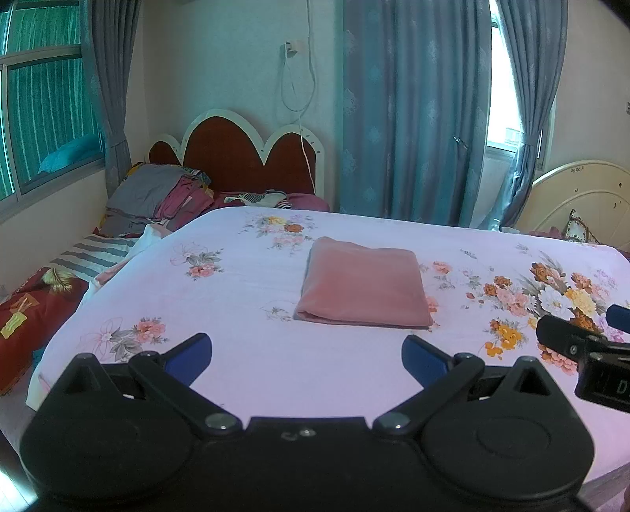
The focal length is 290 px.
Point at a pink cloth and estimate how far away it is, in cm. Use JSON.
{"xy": [362, 286], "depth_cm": 60.7}
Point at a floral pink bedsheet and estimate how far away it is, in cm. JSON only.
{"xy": [236, 276], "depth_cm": 67.4}
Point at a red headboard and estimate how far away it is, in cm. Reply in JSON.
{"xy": [236, 154], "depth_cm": 185.5}
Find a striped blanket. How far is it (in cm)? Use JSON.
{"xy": [95, 256], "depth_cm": 140.4}
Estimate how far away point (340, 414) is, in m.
0.384
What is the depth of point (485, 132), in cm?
131.4
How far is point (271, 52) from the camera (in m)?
1.523
